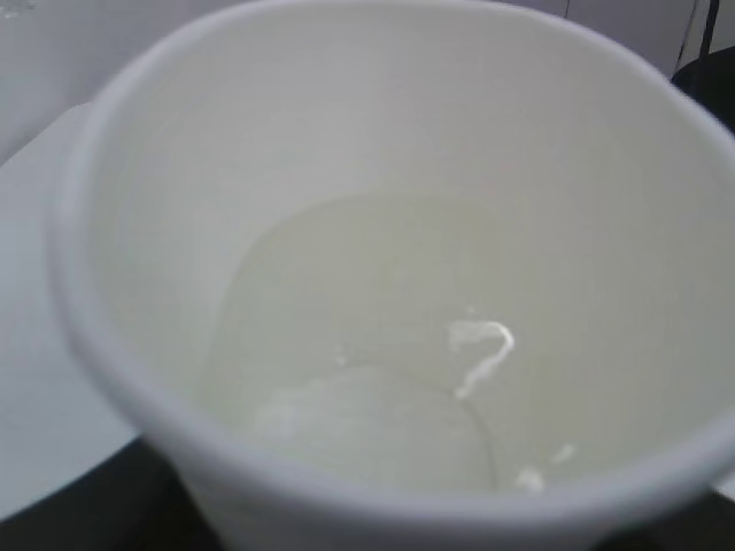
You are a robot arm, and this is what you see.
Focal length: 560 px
Comparing point 30,201 and point 54,369, the smaller distance from the camera belongs to point 54,369.
Point 317,67 lies at roughly 104 millimetres from the camera.
The distance between the lens and point 156,488 is 74 millimetres.
Point 121,535 appears at a camera distance of 63 millimetres.
Point 640,532 has a depth from the camera of 63 millimetres.
